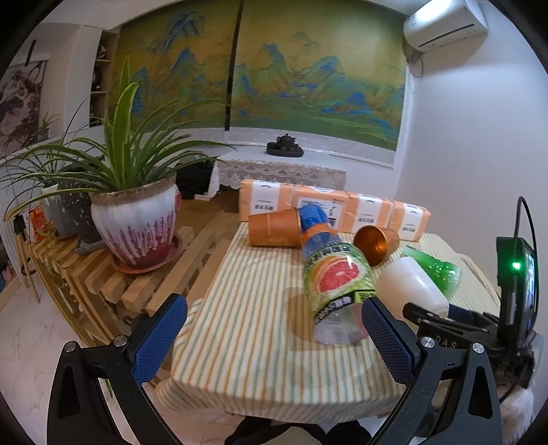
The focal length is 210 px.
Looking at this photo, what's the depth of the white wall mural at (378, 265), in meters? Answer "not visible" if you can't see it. not visible
